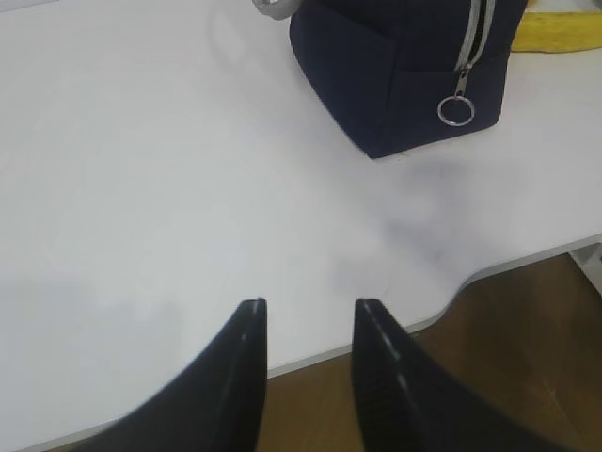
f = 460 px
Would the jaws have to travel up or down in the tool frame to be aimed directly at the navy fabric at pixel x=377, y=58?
up

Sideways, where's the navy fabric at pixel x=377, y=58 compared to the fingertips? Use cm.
5.7 centimetres to the right

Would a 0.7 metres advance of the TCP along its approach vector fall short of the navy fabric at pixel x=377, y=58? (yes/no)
no

